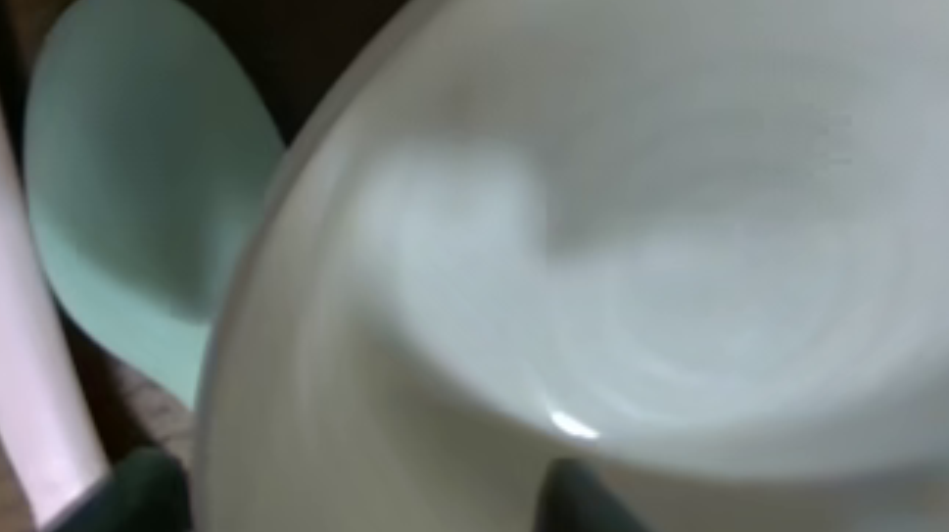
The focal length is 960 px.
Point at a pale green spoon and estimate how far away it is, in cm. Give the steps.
Location: (154, 139)
Edge pixels: (81, 326), (193, 13)
Size in pixels = sqrt((193 - 81)^2 + (326 - 13)^2) = 332 px
True size: about 4.3 cm
Depth = focal length * true size / size in pixels = 960 * 4.3 / 332 = 12.4 cm
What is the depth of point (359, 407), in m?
0.107
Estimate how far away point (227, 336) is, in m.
0.093
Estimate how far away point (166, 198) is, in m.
0.121
